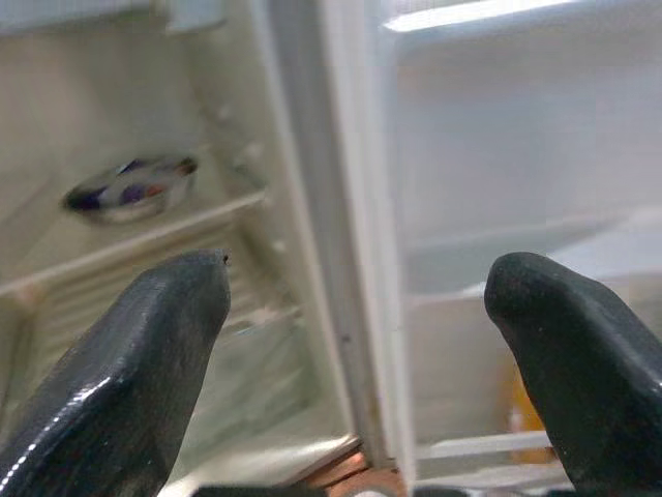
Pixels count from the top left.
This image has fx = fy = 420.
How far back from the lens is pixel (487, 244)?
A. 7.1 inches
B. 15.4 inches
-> B
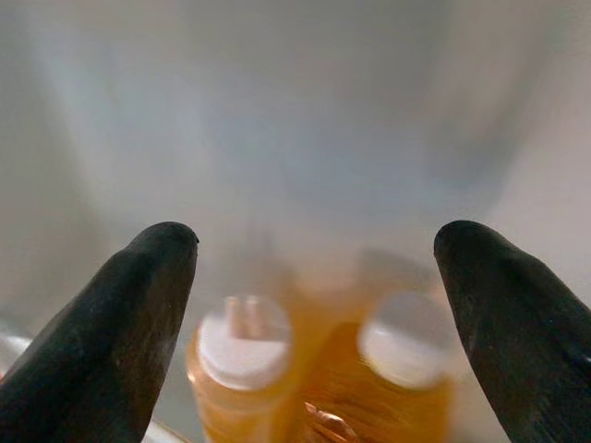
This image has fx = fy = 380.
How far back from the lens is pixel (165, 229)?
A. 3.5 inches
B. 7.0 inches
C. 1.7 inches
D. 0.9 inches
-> A
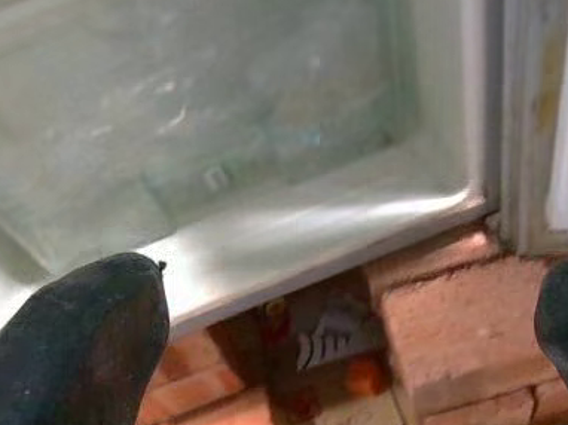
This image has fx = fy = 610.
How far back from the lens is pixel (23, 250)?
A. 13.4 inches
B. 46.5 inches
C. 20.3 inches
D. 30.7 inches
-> C
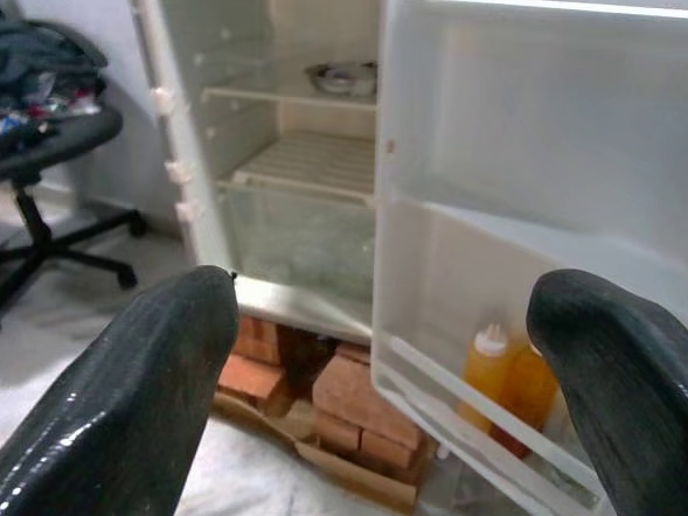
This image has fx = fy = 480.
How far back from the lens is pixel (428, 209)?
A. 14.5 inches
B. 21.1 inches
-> B
